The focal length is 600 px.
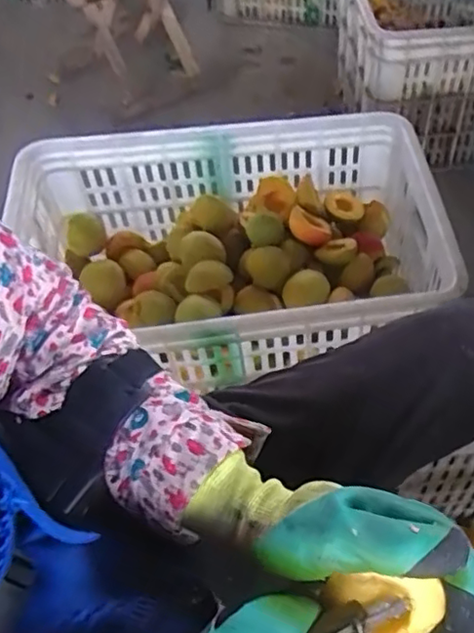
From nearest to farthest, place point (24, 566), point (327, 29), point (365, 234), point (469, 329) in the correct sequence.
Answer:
point (24, 566), point (469, 329), point (365, 234), point (327, 29)

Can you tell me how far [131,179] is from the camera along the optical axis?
0.927m

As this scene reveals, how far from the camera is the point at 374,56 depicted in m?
1.152

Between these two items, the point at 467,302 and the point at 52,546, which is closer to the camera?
the point at 52,546

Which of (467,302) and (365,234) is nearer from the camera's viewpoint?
(467,302)

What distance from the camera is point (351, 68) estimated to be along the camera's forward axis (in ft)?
3.937

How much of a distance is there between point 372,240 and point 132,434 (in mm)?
664

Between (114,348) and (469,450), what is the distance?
417 mm

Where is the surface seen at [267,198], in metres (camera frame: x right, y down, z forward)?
(0.052, -0.165, 0.932)

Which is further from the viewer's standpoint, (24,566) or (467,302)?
(467,302)

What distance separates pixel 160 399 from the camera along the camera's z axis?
349mm

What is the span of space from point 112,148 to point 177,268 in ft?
0.569

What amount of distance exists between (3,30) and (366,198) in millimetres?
1208

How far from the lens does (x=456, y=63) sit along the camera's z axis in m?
1.094

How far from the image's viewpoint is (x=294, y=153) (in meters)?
0.905

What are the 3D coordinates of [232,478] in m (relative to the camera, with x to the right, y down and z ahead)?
(-0.001, 0.088, 0.316)

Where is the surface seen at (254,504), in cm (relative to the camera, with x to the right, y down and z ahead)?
(1.0, 9.9, 30.3)

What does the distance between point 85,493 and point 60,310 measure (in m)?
0.104

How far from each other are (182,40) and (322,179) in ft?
2.086

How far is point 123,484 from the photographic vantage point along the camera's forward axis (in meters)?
0.344

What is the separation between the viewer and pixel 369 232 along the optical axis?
36.55 inches

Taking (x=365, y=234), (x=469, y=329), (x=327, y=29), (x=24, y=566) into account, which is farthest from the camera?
(x=327, y=29)

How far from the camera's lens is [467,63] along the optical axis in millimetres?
1085
